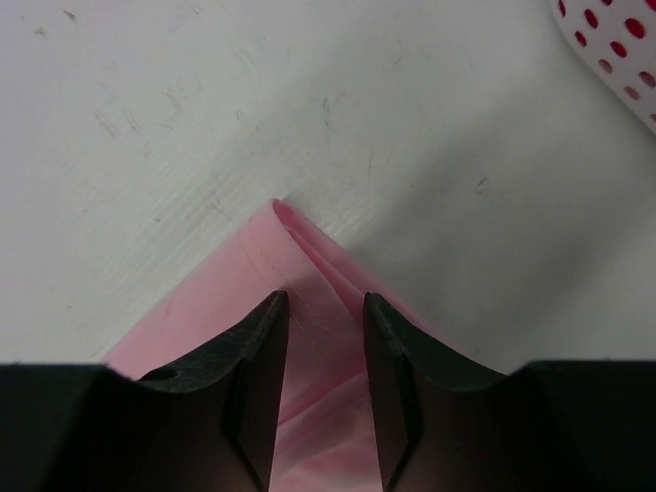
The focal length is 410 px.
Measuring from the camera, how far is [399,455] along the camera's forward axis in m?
0.070

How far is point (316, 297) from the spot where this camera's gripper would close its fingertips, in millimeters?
2

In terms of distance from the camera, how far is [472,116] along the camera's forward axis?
14.4 cm

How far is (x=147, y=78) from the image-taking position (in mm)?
168

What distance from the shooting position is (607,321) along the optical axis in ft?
0.453

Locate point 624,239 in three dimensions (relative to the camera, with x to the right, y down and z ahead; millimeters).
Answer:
(102, -2, 136)

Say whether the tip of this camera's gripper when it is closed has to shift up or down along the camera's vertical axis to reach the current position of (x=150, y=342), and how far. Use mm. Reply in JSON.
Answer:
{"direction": "down", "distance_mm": 23}

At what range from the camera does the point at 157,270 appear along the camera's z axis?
169 mm

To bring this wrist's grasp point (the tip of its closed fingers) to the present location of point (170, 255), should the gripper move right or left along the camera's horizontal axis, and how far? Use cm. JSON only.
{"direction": "left", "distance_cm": 6.2}

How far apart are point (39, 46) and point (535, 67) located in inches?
8.09

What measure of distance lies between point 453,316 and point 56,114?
188mm

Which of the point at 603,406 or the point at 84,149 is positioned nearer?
the point at 603,406

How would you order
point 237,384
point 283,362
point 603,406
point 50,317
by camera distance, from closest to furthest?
1. point 603,406
2. point 237,384
3. point 283,362
4. point 50,317

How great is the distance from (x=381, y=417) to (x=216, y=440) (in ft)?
0.146

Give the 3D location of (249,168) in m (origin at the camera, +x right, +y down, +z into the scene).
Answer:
(-0.030, -0.030, 0.160)

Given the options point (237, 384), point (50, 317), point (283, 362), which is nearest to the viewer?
point (237, 384)

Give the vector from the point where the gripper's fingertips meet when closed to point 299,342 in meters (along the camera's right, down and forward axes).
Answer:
(-0.007, 0.018, 0.003)

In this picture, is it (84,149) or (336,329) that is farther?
(84,149)

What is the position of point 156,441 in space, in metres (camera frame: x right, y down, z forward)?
(-0.020, 0.023, 0.048)

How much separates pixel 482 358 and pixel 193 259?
0.389 feet

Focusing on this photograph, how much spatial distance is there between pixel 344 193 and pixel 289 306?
4.8 centimetres

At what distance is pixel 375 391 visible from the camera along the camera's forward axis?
4.17 inches

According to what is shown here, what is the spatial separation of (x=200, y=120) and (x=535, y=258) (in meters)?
0.139

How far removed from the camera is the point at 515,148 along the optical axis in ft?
0.466

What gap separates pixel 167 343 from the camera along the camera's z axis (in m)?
0.167

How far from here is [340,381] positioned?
150 millimetres
